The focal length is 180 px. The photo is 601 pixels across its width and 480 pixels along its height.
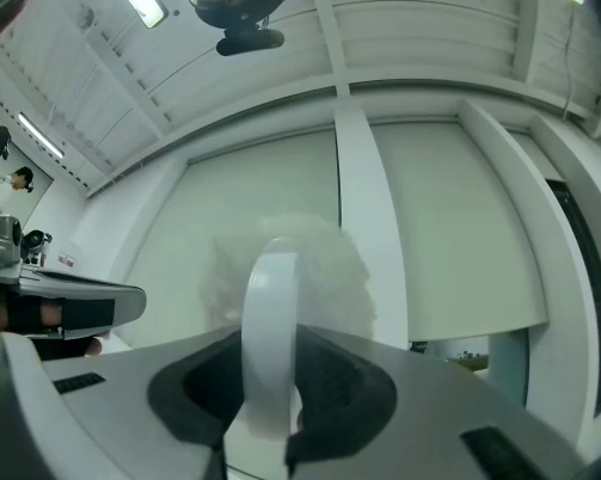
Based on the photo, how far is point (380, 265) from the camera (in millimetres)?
581

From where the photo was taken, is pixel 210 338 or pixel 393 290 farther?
pixel 393 290

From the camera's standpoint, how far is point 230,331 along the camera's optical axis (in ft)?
0.294

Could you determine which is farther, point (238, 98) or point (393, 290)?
point (238, 98)

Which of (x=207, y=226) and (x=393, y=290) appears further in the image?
(x=207, y=226)

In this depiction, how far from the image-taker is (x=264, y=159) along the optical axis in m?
1.237

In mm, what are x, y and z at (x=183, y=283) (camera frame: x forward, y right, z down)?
(871, -647, 248)

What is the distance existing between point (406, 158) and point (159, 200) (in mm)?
1847

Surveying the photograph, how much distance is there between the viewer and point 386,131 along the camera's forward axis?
1.094 metres

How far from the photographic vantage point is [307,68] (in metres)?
0.991

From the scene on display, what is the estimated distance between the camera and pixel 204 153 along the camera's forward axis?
1.385 metres

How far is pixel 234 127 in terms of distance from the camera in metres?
1.214

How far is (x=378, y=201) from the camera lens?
2.328 ft

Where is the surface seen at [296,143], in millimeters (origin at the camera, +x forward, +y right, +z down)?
(1247, -17, -717)

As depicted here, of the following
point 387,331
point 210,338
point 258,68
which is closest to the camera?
point 210,338

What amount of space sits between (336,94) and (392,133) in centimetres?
48.4

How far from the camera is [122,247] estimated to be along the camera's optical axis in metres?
0.962

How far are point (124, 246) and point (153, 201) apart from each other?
437mm

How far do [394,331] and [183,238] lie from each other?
3.999ft

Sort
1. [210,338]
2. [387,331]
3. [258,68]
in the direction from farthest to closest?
[258,68], [387,331], [210,338]

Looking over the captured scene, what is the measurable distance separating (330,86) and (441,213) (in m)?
1.094

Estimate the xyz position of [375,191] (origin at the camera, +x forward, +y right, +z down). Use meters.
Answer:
(0.736, 0.324, -0.205)

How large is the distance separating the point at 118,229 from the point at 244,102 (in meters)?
1.462
